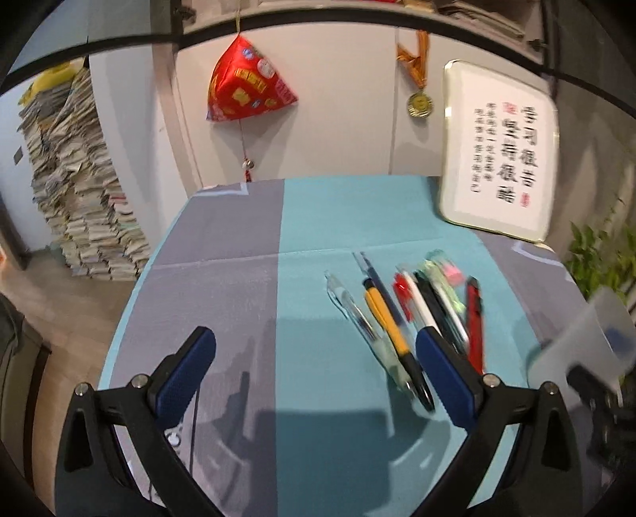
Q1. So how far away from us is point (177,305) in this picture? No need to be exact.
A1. Close to 21 centimetres.

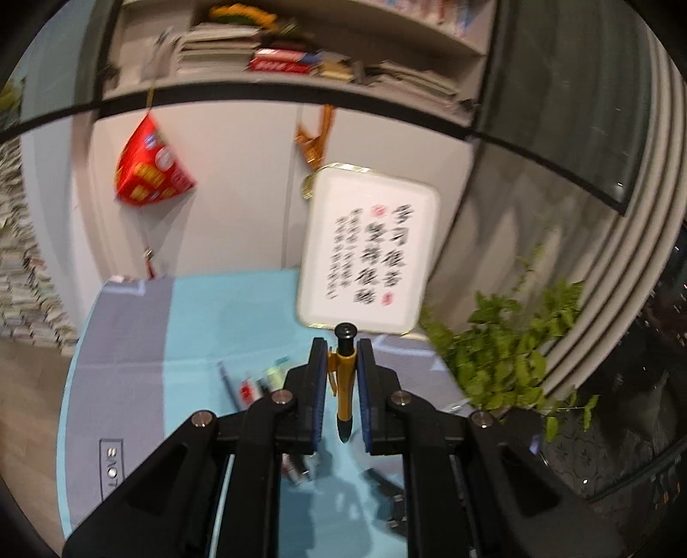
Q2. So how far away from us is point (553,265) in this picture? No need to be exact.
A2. Close to 57 centimetres.

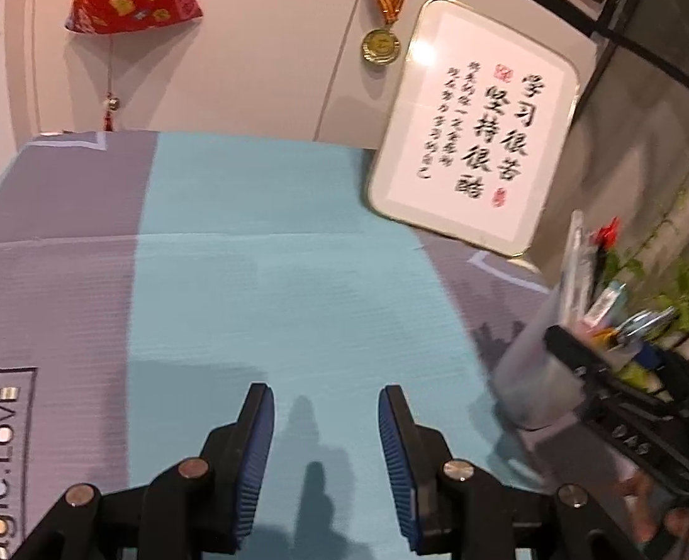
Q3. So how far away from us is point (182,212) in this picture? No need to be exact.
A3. Close to 30 centimetres.

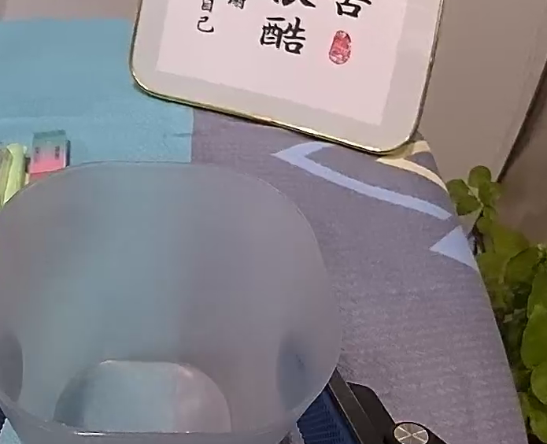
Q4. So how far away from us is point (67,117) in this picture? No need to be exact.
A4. Close to 28 centimetres.

